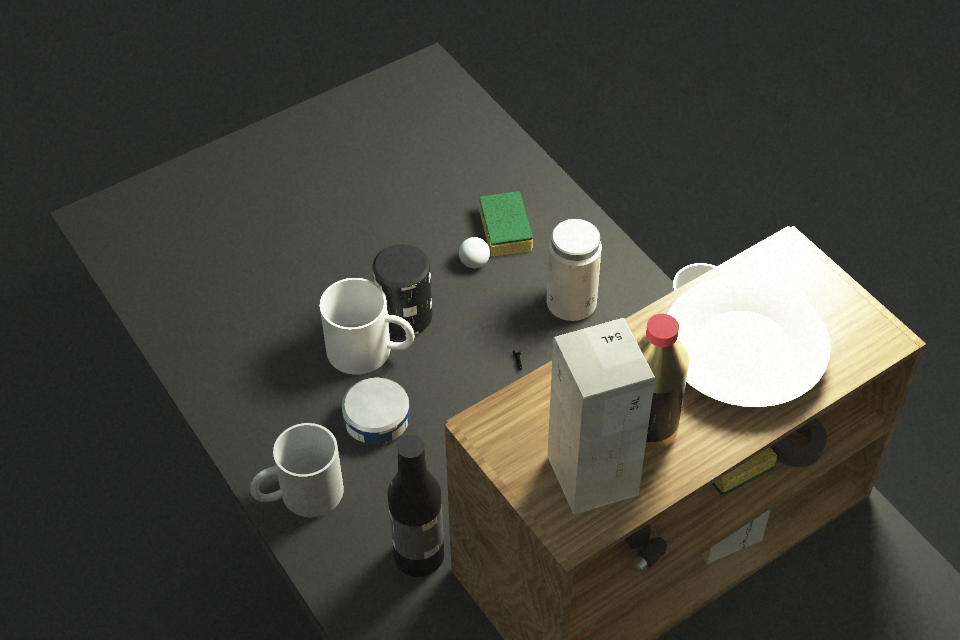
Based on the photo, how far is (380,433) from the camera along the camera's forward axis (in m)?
1.835

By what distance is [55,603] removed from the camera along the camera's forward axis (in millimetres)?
2517

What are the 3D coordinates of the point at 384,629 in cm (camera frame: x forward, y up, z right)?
(169.8, -35.6, -11.0)

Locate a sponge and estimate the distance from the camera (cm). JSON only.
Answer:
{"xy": [505, 224], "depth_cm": 205.1}

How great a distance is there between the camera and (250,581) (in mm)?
2541

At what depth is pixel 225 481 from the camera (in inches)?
71.92

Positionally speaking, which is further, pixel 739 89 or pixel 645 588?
pixel 739 89

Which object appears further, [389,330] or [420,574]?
[389,330]

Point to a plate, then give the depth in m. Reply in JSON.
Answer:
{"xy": [751, 341], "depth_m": 1.568}

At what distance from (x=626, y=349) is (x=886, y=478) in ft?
4.896

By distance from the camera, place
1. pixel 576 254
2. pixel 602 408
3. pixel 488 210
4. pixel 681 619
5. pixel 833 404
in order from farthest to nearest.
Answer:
1. pixel 488 210
2. pixel 576 254
3. pixel 681 619
4. pixel 833 404
5. pixel 602 408

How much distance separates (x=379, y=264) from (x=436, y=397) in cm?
18.7

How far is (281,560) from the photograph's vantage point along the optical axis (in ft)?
5.760

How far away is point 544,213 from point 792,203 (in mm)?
1137

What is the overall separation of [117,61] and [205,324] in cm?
159.3

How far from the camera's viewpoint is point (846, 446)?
1.665m

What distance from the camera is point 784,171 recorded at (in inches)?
123.90

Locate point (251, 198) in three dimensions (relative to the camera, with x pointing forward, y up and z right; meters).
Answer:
(2.127, 0.175, -0.330)

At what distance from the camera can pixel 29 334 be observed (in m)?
2.885
